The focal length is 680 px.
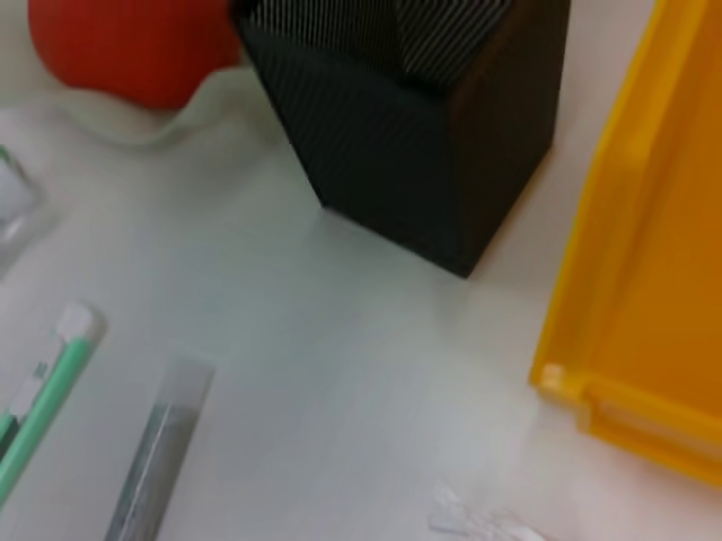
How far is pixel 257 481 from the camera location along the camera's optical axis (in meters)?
0.250

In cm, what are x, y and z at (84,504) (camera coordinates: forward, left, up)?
(25.6, 10.6, -8.6)

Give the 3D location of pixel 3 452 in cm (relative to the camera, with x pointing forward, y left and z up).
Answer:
(26.7, 14.1, -7.0)

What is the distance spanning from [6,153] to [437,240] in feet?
0.678

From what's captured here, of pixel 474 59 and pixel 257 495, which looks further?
pixel 257 495

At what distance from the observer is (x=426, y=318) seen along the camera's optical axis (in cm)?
26.4

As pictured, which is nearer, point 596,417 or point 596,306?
point 596,306

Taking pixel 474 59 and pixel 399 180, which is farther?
pixel 399 180

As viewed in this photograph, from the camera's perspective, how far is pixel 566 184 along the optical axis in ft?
0.913

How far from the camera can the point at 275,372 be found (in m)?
0.265

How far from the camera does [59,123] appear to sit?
0.337 meters

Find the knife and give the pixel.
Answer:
(45, 395)

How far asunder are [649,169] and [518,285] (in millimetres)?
111

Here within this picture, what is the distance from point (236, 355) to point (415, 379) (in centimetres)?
7.2

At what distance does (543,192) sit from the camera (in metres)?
0.278

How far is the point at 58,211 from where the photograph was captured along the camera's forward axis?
1.033 feet

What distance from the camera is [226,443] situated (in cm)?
25.7

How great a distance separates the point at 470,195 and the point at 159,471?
15.1 cm
